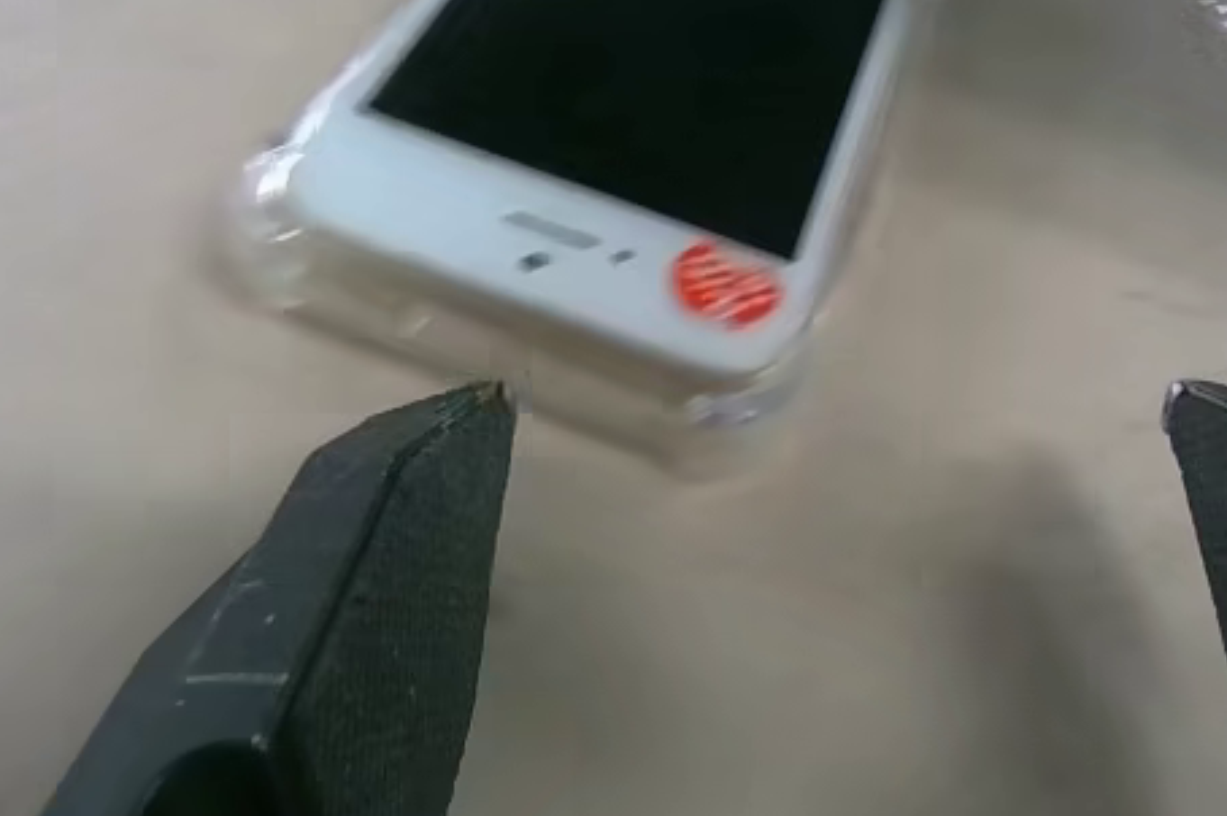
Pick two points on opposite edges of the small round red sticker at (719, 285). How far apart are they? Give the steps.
Real span ≈ 1.1 cm
Edges: (673, 265), (774, 310)
Span in the image = √((774 - 673)² + (310 - 265)²) = 111 px
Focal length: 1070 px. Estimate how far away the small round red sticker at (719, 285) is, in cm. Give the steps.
Distance = focal length × real span / span in the image = 1070 × 1.1 / 111 = 10.6 cm
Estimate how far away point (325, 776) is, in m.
0.061
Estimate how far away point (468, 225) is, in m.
0.108
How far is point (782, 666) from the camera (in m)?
0.097
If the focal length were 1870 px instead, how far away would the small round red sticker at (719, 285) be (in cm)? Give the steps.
Distance = focal length × real span / span in the image = 1870 × 1.1 / 111 = 18.5 cm
